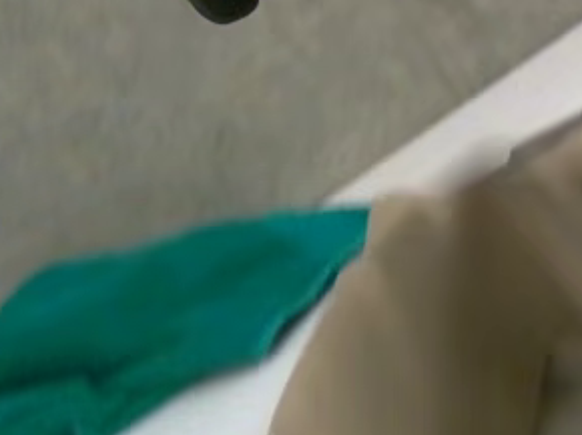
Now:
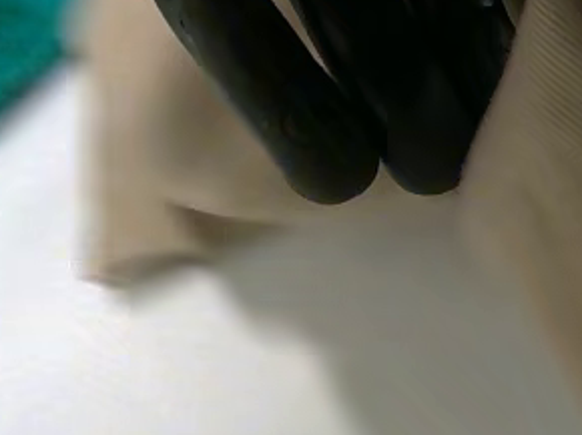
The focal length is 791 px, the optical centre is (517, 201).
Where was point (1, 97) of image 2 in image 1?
[282, 321]
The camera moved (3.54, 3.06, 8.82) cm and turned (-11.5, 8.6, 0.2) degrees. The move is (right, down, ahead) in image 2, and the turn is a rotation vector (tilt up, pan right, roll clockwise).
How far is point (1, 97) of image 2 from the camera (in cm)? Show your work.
Match in image 1: (282, 321)
Lens distortion: too large to triangulate
Depth ≈ 39.4 cm
